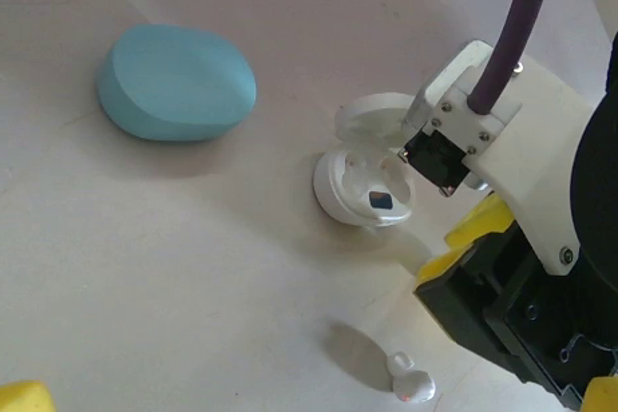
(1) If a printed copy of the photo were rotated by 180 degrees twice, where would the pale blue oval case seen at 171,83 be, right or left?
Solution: left
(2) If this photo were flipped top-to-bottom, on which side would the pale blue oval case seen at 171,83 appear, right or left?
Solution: left
